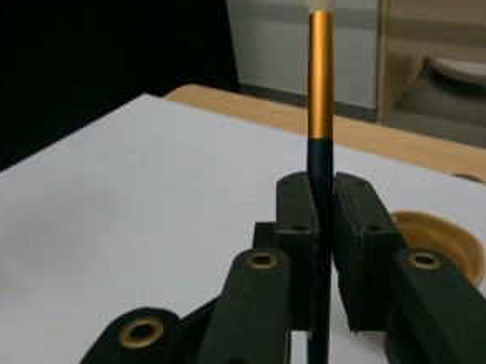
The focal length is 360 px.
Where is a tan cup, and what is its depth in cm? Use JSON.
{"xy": [440, 238], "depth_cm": 25.6}
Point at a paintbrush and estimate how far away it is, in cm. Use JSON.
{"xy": [320, 88], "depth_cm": 9.8}
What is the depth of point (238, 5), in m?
1.701
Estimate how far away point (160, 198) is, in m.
0.419
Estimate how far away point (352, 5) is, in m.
1.407
